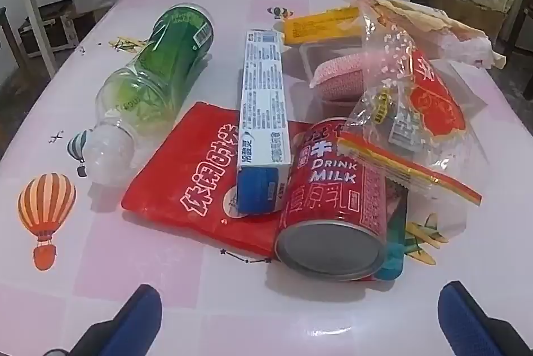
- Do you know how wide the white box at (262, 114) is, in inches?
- It's about 1.3 inches across.
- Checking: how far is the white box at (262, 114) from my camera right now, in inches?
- Close to 9.4 inches.
